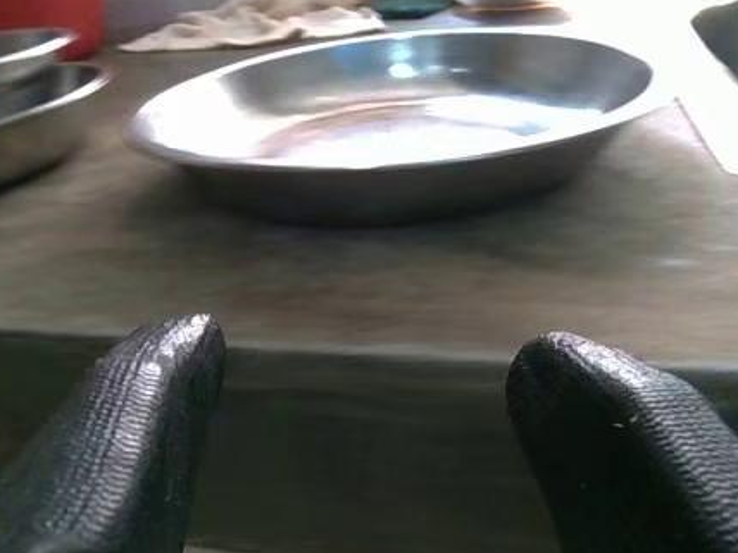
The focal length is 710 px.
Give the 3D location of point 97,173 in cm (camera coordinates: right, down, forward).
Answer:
(-11.2, -4.3, 28.2)

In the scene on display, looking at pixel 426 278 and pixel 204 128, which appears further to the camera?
pixel 204 128

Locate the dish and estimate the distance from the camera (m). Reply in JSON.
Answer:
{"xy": [394, 114], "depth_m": 0.309}

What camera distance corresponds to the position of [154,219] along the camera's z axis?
0.761ft

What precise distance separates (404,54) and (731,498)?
0.944 feet

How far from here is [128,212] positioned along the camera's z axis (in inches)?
9.41

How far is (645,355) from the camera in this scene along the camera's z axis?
0.468ft

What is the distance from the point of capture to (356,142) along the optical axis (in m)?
0.282

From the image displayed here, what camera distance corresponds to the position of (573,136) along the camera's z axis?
0.179 m

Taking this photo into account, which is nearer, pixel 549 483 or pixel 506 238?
pixel 549 483

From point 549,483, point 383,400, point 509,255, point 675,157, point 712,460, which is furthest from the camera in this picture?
point 675,157

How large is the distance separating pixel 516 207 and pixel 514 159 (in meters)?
0.033

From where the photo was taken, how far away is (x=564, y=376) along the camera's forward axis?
0.294ft

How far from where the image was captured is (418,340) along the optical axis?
0.154 m

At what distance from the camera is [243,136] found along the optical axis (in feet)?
0.918

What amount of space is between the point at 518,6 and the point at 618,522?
533 mm

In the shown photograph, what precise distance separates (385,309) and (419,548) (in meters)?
0.066

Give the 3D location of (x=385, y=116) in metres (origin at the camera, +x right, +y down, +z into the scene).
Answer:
(0.007, -0.071, 0.310)
